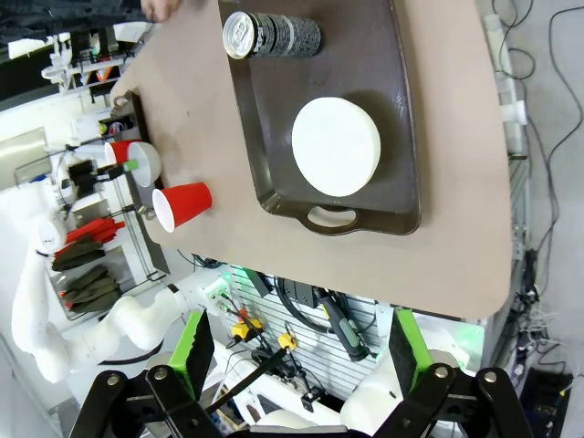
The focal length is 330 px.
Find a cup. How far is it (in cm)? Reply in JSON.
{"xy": [177, 204], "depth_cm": 65.0}
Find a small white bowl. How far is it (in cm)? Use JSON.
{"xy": [140, 151], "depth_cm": 74.3}
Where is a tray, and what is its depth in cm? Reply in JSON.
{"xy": [359, 66], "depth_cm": 34.8}
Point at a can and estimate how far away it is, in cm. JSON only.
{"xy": [252, 36], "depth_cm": 29.0}
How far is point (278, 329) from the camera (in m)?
1.035
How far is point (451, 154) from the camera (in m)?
0.316
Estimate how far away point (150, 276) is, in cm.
482.1
